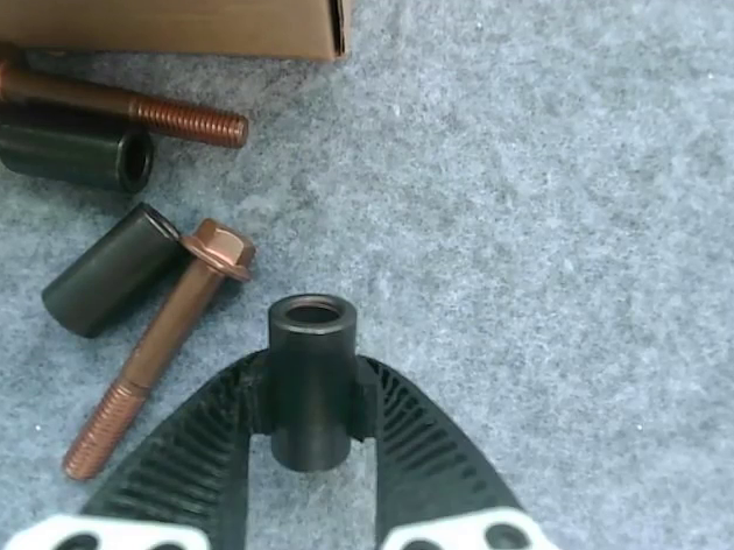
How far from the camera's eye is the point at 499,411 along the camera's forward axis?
13.8cm

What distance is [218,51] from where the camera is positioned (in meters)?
0.147

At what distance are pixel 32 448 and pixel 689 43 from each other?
0.209m

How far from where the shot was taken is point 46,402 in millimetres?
145

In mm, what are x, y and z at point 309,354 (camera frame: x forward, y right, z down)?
(104, -11, 16)

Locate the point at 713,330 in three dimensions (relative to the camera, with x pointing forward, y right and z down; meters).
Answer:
(0.137, 0.091, 0.014)

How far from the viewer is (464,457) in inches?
3.59

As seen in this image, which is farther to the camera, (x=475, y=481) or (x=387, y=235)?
(x=387, y=235)

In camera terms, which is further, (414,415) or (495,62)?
(495,62)

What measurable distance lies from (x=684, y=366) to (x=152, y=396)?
0.462 feet

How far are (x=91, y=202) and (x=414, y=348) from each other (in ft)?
0.328

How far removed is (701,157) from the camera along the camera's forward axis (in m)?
0.140

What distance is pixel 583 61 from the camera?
0.470 ft

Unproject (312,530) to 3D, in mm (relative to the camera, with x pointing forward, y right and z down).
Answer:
(137, -14, 66)

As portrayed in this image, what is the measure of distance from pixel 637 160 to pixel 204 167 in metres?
0.119

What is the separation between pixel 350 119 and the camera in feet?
0.482

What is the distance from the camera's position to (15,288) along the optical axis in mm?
149

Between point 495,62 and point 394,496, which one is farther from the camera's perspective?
point 495,62

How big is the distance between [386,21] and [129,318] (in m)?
0.109

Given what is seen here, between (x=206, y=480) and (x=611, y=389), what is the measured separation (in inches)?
4.08

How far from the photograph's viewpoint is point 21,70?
0.469 ft
